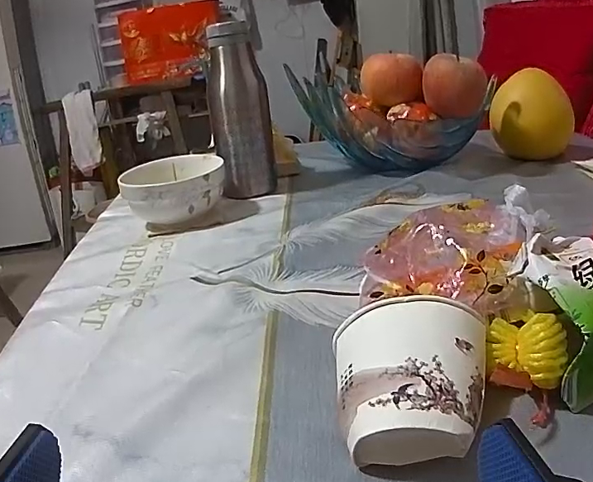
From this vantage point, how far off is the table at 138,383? Around 29.7 centimeters.
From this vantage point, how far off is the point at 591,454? Around 21.0 centimeters.
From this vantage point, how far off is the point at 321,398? Around 27.4 centimeters.
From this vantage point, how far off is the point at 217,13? Around 203.7 centimeters.
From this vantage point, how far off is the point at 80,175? Around 217.6 centimeters.
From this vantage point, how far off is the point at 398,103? Around 62.8 centimeters.
